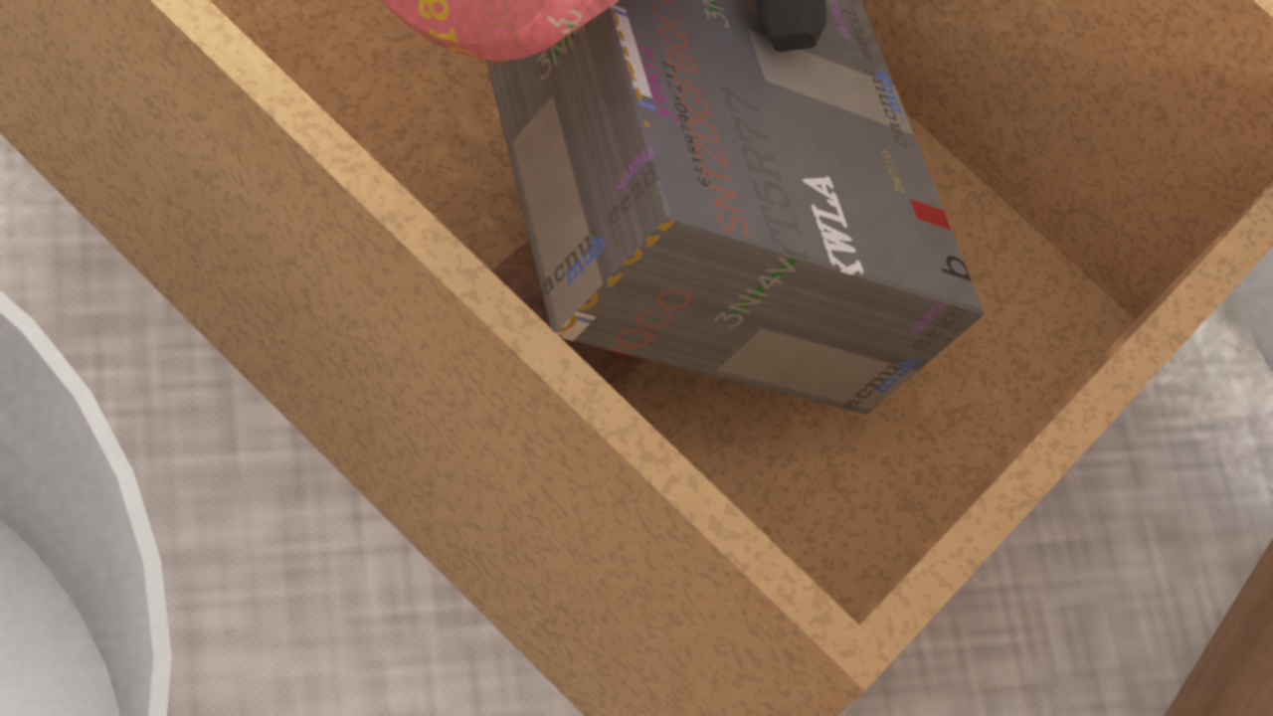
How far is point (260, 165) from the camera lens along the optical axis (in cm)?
41.8

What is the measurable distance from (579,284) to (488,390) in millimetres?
50

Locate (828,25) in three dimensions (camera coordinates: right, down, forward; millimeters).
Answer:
(49, -84, 523)

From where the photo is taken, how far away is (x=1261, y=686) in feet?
1.50

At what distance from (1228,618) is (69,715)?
28.6 cm

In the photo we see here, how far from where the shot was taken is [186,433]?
19.53 inches

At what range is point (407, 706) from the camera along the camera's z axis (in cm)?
48.0

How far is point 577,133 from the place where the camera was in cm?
46.3

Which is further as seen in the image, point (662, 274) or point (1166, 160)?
point (1166, 160)

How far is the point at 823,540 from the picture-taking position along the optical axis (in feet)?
1.70

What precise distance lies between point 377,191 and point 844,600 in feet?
0.58

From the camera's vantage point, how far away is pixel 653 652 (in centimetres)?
43.5

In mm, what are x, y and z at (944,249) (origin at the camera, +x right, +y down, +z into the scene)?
(73, -26, 491)

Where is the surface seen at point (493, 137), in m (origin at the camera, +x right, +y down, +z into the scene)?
(-0.038, -0.058, 0.546)

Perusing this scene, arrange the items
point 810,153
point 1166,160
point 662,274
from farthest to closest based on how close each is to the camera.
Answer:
1. point 1166,160
2. point 810,153
3. point 662,274

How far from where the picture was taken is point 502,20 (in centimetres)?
41.0

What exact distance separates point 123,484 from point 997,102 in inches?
10.91

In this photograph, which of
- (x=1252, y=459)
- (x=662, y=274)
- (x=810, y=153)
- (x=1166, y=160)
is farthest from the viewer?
(x=1252, y=459)

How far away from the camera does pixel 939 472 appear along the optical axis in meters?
0.53

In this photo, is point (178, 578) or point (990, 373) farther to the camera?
point (990, 373)

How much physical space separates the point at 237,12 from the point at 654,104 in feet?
0.49

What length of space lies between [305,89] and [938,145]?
175 mm
